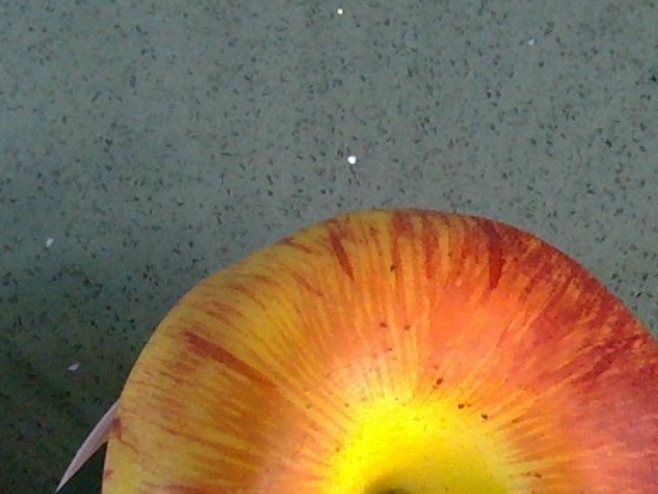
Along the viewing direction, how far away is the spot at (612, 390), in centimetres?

6.9 centimetres

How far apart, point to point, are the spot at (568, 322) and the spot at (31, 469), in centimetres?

16.4 centimetres

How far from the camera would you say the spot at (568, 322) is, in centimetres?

7.1 centimetres

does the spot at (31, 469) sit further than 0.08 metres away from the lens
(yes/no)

yes

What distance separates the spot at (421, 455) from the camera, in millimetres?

68 millimetres

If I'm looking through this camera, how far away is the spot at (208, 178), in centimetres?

23.5 centimetres

